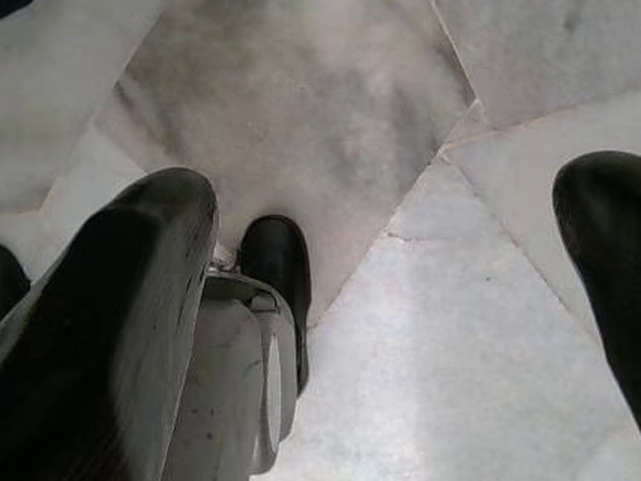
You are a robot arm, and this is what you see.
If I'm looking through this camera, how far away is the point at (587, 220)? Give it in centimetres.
9.1
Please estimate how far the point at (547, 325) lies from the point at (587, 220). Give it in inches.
23.1
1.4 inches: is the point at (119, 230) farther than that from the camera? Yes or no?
Yes.
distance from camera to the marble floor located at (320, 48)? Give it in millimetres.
599
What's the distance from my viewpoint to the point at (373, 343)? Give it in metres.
0.645
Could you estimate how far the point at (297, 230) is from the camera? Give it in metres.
0.620
